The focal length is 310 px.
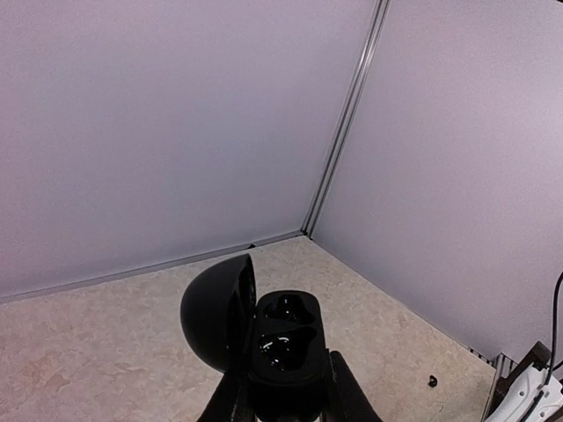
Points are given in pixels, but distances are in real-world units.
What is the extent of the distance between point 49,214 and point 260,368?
0.550m

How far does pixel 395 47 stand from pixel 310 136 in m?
0.370

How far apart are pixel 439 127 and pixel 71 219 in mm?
873

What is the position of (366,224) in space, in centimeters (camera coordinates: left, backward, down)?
(-25.4, -92.1, 4.0)

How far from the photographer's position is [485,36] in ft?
1.951

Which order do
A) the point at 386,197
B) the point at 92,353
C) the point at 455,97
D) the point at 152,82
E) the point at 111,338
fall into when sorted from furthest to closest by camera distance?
1. the point at 386,197
2. the point at 455,97
3. the point at 152,82
4. the point at 111,338
5. the point at 92,353

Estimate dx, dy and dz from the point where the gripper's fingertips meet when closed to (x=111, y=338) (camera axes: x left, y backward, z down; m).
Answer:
(0.286, -0.340, 0.160)

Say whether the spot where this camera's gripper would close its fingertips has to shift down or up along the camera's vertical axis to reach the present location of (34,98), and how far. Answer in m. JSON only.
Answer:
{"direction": "up", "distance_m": 0.223}

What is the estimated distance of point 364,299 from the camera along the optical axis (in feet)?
2.483

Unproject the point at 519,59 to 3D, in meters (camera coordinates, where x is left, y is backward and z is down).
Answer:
(-0.588, -0.548, -0.378)

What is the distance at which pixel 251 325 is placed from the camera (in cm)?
8.7

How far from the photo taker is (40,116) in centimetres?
36.3

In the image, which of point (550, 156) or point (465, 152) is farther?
point (465, 152)

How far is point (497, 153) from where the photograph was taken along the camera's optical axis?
0.635 meters

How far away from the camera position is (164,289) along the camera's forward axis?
0.584m

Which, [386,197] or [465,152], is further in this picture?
[386,197]

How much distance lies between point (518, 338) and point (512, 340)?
0.77 inches

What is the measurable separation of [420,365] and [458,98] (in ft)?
2.156

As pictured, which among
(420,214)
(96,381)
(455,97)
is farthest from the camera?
(420,214)

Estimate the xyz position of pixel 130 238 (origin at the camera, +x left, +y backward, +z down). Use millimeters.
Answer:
(318, -598, 57)

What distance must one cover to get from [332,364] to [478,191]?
776mm

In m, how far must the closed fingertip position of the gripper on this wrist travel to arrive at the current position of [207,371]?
0.424

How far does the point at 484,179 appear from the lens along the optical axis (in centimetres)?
66.8

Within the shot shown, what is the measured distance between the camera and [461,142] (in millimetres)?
696

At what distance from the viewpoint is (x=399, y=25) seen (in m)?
0.749

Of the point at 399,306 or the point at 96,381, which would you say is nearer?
the point at 96,381

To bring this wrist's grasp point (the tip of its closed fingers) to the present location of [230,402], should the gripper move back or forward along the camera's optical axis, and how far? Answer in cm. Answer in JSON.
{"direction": "back", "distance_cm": 3.2}
